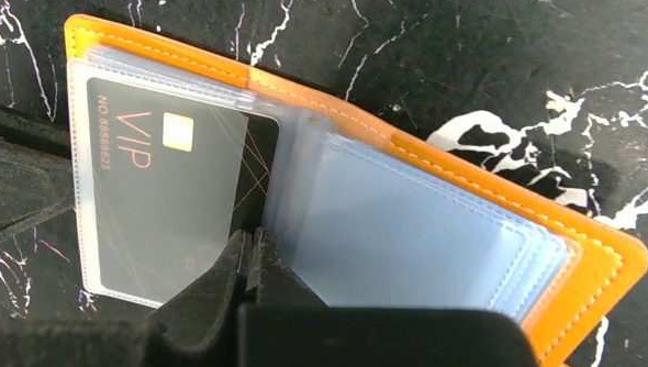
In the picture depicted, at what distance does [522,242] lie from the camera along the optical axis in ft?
0.37

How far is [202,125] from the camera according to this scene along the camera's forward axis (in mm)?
128

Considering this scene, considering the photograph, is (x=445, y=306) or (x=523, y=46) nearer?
(x=523, y=46)

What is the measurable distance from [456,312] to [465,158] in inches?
3.65

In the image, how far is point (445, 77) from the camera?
114 mm

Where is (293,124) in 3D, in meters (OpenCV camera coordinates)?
(-0.008, -0.015, 0.124)

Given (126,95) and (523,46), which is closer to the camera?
(523,46)

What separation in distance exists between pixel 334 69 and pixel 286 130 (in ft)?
0.07

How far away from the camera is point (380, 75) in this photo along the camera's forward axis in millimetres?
119

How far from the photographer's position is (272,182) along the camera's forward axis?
0.13 m

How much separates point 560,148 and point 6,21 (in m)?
0.17

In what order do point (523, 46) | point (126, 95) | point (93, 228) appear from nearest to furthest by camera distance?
point (523, 46)
point (126, 95)
point (93, 228)

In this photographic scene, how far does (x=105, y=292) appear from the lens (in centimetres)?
17.5

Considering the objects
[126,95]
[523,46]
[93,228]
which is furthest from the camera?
[93,228]

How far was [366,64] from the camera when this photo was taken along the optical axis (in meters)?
0.12

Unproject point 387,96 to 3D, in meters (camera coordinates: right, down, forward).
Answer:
(0.015, -0.022, 0.121)

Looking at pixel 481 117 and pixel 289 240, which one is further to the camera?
pixel 289 240

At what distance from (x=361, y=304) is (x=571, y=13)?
0.09 meters

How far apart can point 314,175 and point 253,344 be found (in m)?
0.10

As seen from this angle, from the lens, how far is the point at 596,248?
112 mm

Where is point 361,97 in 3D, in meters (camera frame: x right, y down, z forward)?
(0.009, -0.022, 0.123)

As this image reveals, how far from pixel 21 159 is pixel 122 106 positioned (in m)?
0.04

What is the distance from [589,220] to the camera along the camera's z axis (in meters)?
0.11
